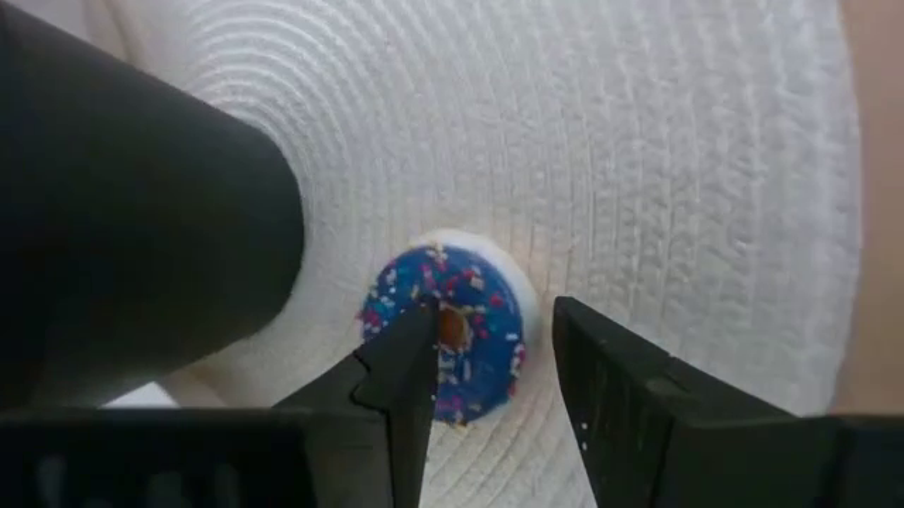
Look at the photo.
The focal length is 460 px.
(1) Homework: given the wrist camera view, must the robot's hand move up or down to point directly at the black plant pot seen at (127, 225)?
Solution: Up.
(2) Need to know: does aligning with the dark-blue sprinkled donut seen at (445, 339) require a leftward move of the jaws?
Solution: yes
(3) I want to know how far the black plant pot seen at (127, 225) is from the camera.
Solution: I'd say 96 millimetres.
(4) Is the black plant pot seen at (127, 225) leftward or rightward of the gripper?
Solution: Left, as far as I can tell.
